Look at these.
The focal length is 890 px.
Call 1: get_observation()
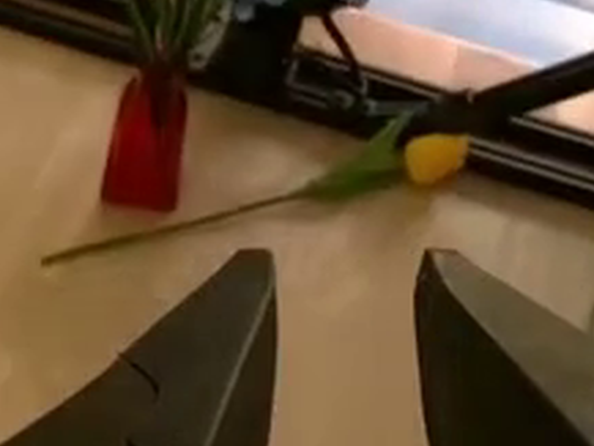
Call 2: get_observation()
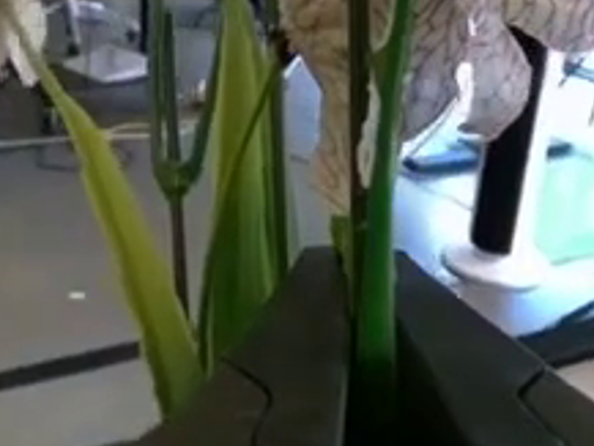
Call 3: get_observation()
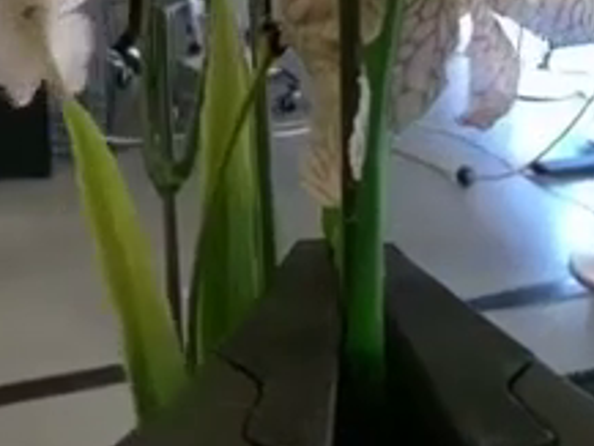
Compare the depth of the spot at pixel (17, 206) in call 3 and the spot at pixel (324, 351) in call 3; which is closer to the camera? The spot at pixel (324, 351) in call 3 is closer to the camera.
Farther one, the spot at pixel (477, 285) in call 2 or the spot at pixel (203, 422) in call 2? The more distant is the spot at pixel (477, 285) in call 2.
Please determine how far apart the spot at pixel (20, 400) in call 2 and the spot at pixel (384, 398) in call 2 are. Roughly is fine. Estimated: 1.83 meters.
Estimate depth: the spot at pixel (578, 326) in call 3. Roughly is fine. I'd say 2.12 meters.
